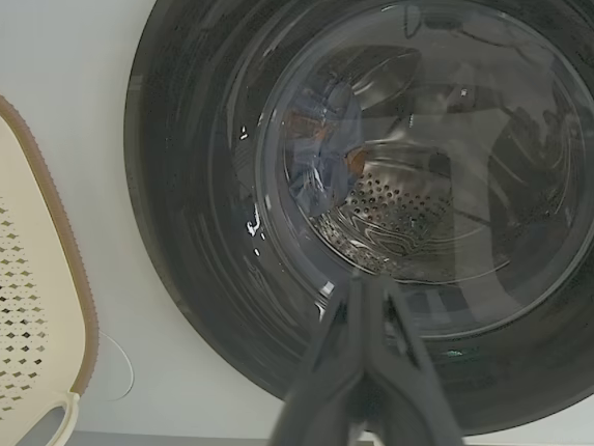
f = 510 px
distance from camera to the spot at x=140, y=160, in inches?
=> 15.4 in
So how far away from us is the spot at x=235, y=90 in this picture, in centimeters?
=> 36.7 cm
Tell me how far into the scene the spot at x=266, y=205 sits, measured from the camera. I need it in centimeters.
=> 42.4 cm
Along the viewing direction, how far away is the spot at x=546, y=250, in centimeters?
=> 37.5 cm
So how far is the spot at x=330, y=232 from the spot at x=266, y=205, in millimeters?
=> 62 mm
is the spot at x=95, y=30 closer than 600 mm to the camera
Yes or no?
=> yes
